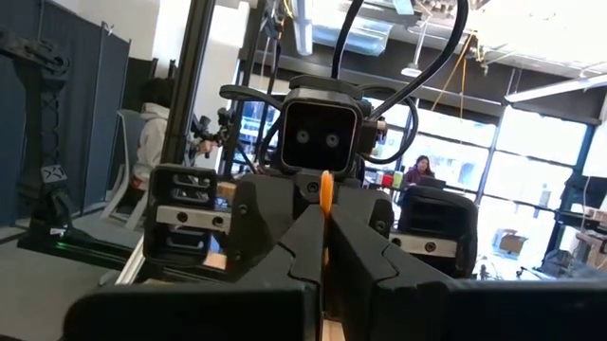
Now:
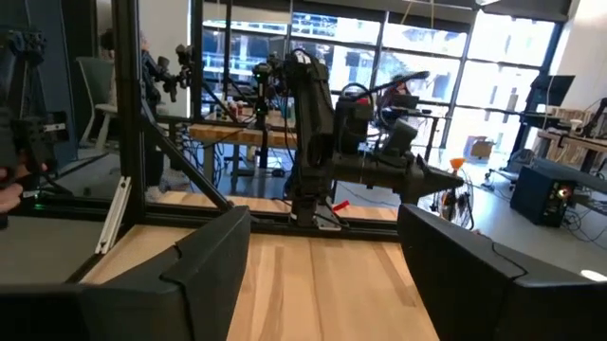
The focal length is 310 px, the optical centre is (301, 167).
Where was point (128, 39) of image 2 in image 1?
[184, 98]
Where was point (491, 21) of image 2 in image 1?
[520, 116]
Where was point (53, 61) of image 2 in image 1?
[107, 109]
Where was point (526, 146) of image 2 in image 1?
[563, 247]
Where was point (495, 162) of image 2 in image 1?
[527, 260]
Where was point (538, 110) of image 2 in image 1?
[573, 209]
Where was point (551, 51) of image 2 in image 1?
[584, 152]
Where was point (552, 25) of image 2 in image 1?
[584, 126]
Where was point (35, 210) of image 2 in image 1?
[56, 249]
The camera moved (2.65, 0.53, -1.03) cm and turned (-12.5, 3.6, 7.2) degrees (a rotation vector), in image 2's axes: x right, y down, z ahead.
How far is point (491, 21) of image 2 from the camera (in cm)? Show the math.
Match in image 1: (520, 116)
Lens distortion: small
Corrected for the turn = (520, 116) rotated by (12.5, -3.6, -7.2) degrees = (494, 19)
Parallax in x = 494 - 491 = 3 px, too small to triangulate
Estimated depth ~ 417.9 cm
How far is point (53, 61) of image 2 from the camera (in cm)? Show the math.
Match in image 1: (107, 109)
Lens distortion: small
Corrected for the turn = (107, 109) rotated by (12.5, -3.6, -7.2) degrees = (55, 60)
Parallax in x = 55 - 53 = 2 px, too small to triangulate
Estimated depth ~ 266.4 cm
